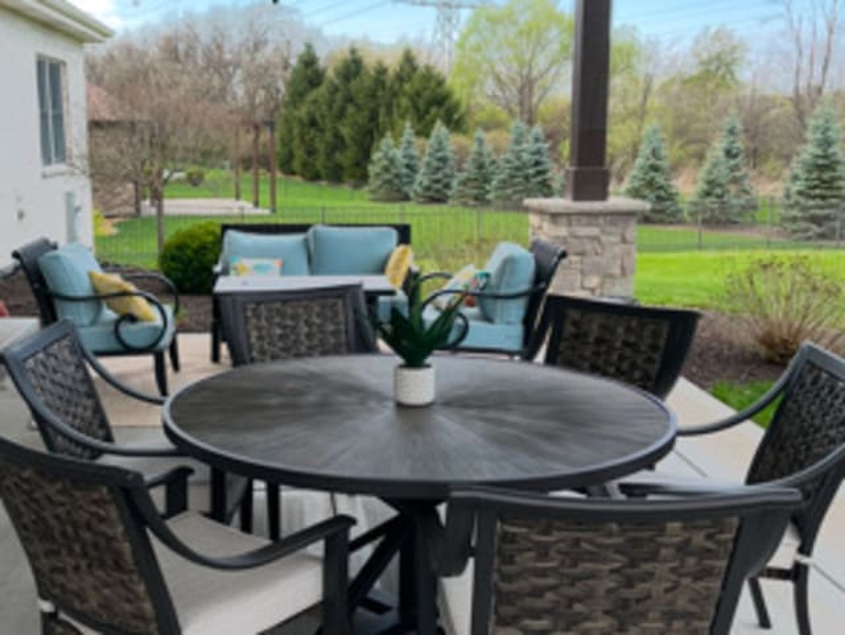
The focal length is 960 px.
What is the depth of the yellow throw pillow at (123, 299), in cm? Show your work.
Edges: (89, 271), (156, 320)
True span ≈ 46.4 cm
Span in pixels = √((156 − 89)² + (320 − 271)²) = 83 px
Distance from the camera = focal length × true span / span in pixels = 960 × 46.4 / 83 = 536.7 cm
